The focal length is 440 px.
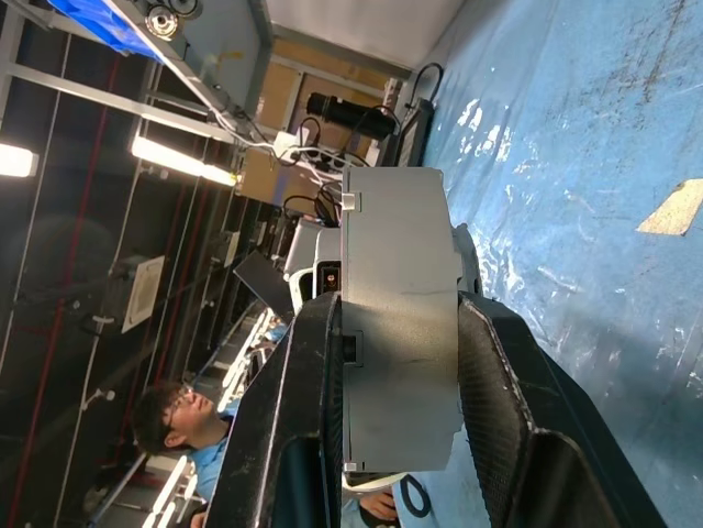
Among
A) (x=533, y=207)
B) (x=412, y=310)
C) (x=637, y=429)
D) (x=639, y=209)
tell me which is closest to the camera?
(x=412, y=310)

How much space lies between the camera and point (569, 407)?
0.06m

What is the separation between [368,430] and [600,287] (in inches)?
6.07

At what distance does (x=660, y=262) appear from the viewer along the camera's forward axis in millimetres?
171

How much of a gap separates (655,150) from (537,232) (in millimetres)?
86

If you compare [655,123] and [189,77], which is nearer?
[655,123]

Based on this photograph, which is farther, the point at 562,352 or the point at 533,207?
the point at 533,207

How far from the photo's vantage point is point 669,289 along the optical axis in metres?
0.16

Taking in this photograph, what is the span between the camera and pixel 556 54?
13.09 inches

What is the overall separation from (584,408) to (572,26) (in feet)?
1.15

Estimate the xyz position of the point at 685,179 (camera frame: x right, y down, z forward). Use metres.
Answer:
(0.137, -0.035, 0.173)

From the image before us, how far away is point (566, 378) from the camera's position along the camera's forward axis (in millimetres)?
68

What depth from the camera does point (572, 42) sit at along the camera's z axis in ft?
1.02

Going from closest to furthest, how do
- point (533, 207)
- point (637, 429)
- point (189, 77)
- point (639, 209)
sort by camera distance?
point (637, 429) → point (639, 209) → point (533, 207) → point (189, 77)

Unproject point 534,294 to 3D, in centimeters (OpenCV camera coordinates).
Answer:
(11.0, 1.6, 25.4)

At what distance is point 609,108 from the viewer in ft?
0.79

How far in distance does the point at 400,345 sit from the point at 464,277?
26mm

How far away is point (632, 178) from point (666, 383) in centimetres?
10.1

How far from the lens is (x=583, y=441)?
0.06 meters

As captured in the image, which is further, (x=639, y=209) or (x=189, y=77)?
(x=189, y=77)

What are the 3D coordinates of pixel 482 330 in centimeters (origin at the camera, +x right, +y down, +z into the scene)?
(2.5, 1.2, 7.9)

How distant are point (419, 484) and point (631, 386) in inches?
8.34

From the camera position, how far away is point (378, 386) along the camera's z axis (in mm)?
95
